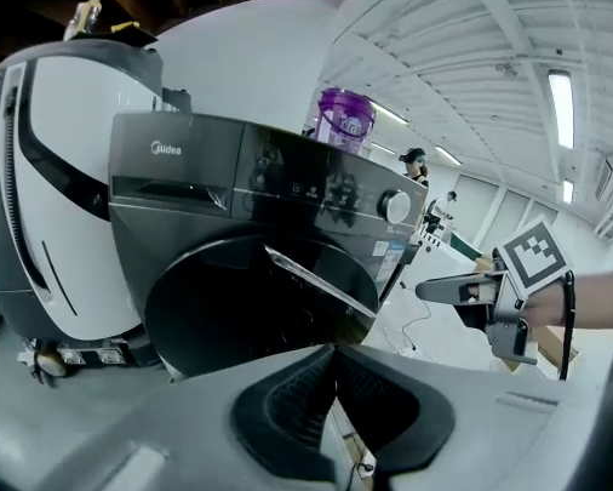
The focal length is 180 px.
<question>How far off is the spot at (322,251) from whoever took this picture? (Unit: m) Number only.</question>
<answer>0.291</answer>
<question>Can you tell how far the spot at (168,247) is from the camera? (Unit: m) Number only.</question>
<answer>0.259</answer>
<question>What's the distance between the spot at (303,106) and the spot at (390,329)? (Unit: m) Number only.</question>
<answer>2.495</answer>
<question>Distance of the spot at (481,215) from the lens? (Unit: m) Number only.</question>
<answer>4.037</answer>
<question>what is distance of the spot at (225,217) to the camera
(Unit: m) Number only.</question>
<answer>0.264</answer>
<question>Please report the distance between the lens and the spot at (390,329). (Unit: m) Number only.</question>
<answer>1.467</answer>
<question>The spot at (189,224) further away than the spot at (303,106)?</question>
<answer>no</answer>
